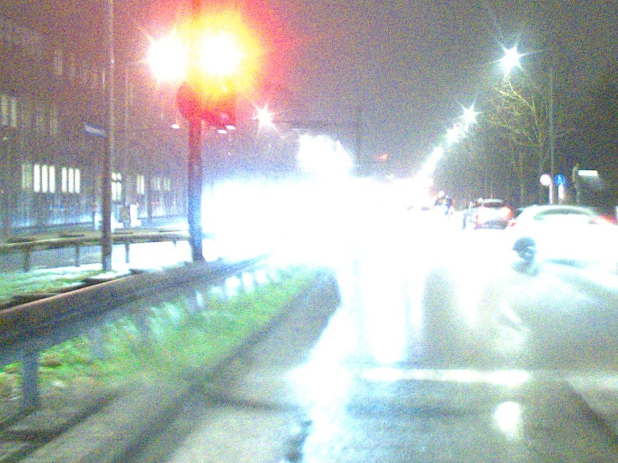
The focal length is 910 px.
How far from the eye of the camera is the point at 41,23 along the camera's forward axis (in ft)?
201

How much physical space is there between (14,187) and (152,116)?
32.8 feet

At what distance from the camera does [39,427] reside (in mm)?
6115

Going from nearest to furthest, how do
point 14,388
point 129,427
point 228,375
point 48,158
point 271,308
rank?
point 129,427
point 14,388
point 228,375
point 271,308
point 48,158

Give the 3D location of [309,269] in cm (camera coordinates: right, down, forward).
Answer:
(2, 74, 1890)

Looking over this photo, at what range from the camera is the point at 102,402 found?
22.4 feet

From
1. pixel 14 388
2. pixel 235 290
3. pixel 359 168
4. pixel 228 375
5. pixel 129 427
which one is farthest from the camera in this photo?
pixel 359 168

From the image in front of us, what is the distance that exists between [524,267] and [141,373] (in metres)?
17.5

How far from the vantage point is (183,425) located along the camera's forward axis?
21.6ft

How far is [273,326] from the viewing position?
1152 cm

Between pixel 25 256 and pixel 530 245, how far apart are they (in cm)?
1250

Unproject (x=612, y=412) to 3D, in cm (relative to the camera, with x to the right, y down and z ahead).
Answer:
(232, 133, 685)

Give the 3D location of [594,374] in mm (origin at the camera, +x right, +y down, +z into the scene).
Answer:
(2679, 1294, 8394)

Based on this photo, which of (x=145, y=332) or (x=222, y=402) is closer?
(x=222, y=402)

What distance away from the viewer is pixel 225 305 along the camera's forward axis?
12.6 meters

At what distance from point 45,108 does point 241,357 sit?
56.1m

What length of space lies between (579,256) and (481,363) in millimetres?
14817

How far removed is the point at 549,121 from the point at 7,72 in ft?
112

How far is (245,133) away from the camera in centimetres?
1229

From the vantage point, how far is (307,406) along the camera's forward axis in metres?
7.21

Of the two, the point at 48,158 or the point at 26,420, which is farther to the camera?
the point at 48,158

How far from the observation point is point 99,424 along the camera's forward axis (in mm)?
6154

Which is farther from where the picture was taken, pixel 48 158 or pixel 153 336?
pixel 48 158
